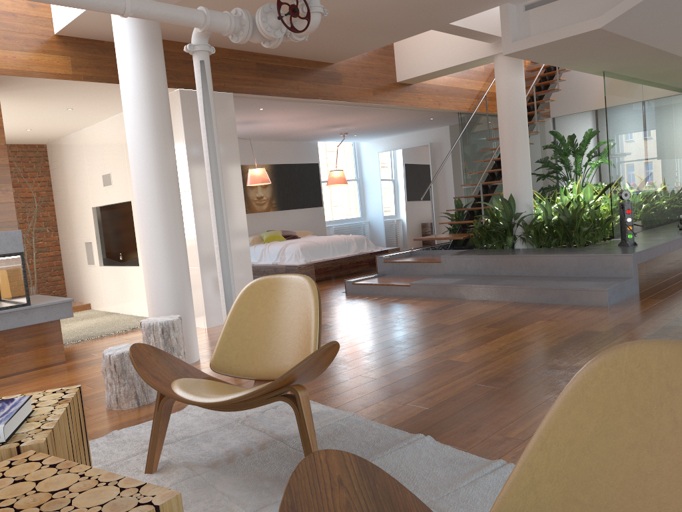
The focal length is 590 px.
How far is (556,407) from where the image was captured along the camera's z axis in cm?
119

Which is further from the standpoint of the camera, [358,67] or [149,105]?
[358,67]

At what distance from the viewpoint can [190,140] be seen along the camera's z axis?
557 cm

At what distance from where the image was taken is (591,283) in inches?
206

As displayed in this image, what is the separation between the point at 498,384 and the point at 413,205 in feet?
28.4

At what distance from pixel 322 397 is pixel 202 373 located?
82 cm

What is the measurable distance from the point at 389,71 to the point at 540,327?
4394 mm

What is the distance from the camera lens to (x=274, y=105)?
23.6 feet

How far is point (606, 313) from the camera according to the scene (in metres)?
4.67

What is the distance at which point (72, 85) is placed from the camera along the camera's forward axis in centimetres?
497

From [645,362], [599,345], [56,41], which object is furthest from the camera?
[56,41]

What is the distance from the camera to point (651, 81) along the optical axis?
25.1 ft

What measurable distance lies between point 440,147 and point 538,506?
10.5 meters

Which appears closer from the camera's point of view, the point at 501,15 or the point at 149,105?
the point at 149,105

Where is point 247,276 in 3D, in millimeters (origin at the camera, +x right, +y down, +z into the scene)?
(-954, 207, 6019)

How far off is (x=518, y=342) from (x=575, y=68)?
3.68m

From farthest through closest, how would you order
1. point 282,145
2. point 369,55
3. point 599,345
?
point 282,145
point 369,55
point 599,345

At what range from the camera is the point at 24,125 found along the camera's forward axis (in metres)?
6.53

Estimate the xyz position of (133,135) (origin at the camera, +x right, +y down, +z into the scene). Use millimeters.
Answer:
(-1462, -852, 4161)

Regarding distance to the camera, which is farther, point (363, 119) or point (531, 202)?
point (363, 119)

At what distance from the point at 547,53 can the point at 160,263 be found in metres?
3.96

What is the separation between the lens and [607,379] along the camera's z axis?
1.14 meters

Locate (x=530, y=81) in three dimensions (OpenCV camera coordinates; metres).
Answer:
(3.27, -3.00, 10.18)
